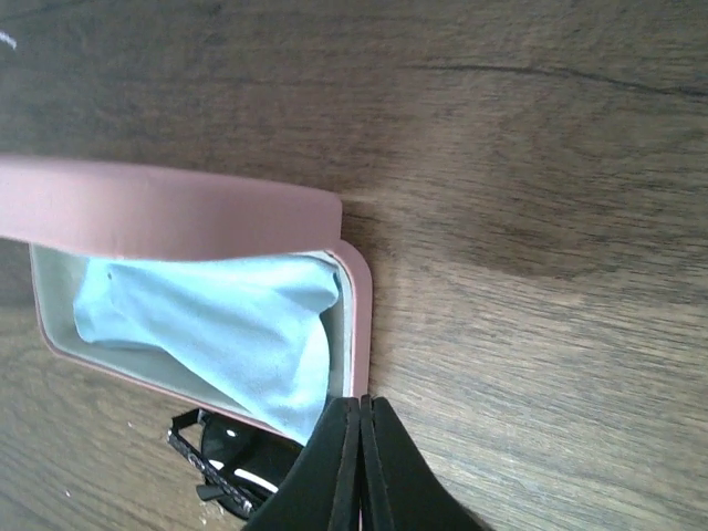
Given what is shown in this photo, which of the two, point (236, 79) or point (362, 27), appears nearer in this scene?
point (362, 27)

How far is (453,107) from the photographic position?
0.12m

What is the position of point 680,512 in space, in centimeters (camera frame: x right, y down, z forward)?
(8.7, 6.6, 11.4)

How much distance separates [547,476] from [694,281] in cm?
6.8

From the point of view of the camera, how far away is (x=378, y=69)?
0.12 meters

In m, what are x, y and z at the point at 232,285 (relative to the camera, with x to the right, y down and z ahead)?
(-0.043, 0.007, 0.155)

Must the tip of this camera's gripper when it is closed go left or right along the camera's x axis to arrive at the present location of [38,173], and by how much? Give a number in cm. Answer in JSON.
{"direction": "left", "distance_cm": 5.3}

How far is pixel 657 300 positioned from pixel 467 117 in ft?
0.22

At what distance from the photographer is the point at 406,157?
0.13m

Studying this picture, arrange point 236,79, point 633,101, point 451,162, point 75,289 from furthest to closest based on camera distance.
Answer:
point 75,289
point 236,79
point 451,162
point 633,101

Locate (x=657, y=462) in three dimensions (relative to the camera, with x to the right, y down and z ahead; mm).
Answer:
(81, 53, 114)

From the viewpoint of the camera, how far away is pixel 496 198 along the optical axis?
11.8 cm

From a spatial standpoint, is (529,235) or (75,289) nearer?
(529,235)

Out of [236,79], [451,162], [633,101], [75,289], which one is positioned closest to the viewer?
[633,101]

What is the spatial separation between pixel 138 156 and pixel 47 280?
7.7 cm

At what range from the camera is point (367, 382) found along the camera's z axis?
14.5 centimetres

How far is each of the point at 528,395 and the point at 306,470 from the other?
0.281 feet

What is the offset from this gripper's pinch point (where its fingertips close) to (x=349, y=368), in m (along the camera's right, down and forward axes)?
(-0.002, -0.003, 0.037)

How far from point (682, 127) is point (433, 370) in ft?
0.30

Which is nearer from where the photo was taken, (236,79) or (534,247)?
(534,247)

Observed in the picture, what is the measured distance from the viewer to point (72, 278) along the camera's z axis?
198 millimetres

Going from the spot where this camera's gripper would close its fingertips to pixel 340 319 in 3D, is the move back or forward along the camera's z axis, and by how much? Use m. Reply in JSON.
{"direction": "forward", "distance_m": 0.039}

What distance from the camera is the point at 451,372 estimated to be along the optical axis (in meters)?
0.13

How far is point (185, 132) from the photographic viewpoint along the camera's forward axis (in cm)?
16.1

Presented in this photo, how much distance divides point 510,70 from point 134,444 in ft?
0.76

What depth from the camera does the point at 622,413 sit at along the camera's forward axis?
0.12 meters

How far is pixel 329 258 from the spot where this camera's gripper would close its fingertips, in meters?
0.05
